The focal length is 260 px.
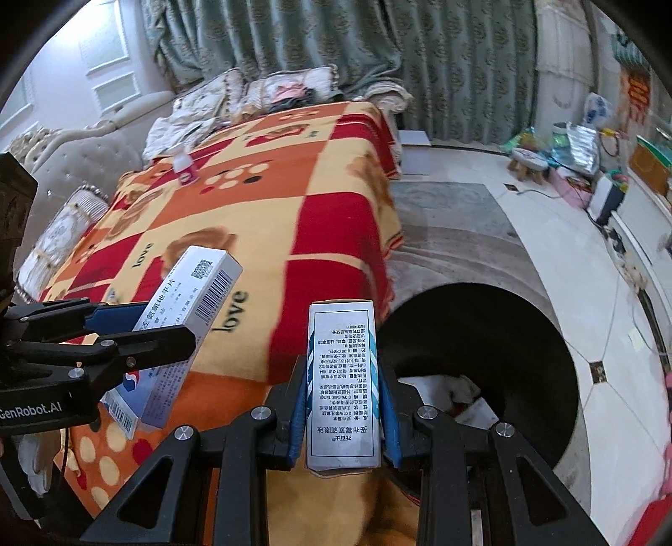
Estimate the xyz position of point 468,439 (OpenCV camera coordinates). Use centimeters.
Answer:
(4.0, 4.3, 6.3)

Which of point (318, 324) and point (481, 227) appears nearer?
point (318, 324)

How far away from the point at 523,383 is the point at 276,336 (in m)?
0.266

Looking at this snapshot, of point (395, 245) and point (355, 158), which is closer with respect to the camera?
point (355, 158)

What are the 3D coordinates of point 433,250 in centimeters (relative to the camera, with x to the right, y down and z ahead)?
(35.1, -17.5, 89.8)

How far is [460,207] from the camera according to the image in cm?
104.6

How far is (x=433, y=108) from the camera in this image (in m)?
1.449

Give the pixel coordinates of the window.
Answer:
[107, 58]

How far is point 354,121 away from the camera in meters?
0.570

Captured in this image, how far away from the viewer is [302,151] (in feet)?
1.507

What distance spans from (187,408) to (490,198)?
1.411m

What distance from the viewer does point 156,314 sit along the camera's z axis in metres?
0.123

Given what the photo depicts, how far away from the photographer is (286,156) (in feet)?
1.492

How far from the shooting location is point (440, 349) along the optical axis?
0.305 metres

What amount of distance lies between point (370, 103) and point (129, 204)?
3.158 feet

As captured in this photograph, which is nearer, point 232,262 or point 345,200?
point 232,262

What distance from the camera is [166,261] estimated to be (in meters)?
0.304

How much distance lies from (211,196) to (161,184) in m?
0.347
